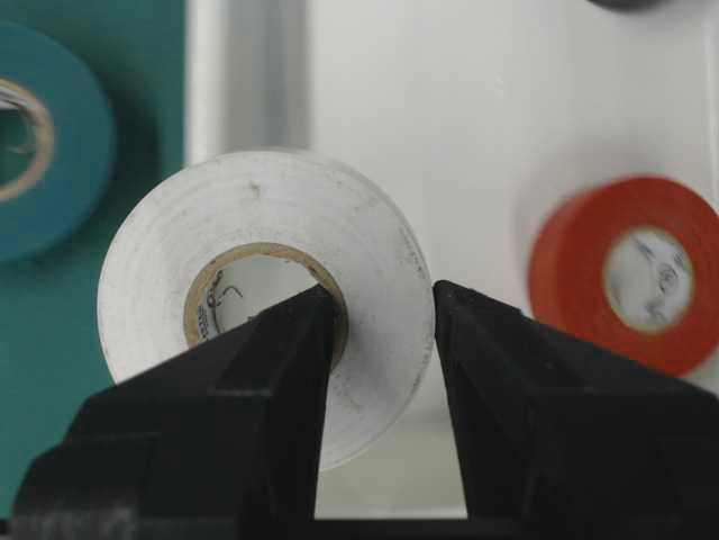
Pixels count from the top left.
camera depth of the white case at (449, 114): 26.4 centimeters
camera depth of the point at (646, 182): 25.8 centimeters
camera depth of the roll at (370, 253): 13.7 centimeters
